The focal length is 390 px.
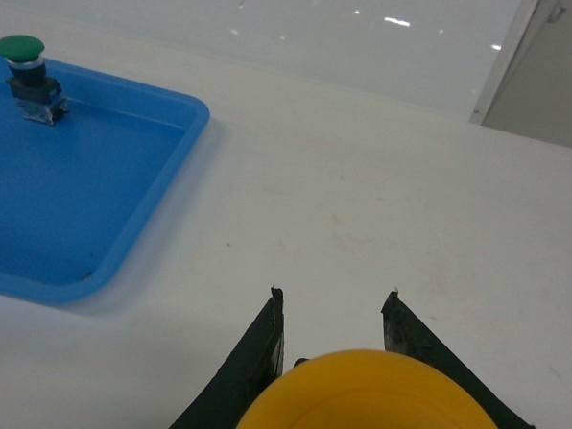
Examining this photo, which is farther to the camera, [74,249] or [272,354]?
[74,249]

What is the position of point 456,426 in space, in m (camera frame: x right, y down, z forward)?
(0.028, 0.034, 0.061)

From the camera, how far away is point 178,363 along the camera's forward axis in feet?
0.860

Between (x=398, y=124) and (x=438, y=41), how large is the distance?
0.420ft

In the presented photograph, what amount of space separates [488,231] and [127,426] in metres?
0.370

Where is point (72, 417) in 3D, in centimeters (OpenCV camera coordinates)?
(-12.8, 12.2, 23.2)

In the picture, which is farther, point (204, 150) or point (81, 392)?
point (204, 150)

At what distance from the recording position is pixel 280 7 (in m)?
0.524

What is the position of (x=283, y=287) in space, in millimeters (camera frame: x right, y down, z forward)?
(-2, 60, 317)

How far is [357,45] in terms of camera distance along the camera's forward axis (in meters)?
0.537

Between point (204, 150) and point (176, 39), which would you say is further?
point (176, 39)

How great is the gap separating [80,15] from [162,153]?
1.078 feet

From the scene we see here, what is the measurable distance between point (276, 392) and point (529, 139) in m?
0.613

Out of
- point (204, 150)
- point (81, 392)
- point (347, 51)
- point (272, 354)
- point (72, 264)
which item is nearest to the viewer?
point (272, 354)

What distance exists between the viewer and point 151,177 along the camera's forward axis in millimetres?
372

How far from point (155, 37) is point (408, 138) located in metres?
0.386

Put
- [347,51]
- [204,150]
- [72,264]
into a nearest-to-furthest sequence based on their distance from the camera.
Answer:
[72,264] → [204,150] → [347,51]

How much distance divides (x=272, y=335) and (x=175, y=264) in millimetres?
249

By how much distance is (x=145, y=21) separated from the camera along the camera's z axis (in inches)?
22.01

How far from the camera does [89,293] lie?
0.258 m

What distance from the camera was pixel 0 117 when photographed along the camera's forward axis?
39.4 centimetres

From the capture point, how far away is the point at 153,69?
0.504 meters

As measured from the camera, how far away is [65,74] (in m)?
0.415
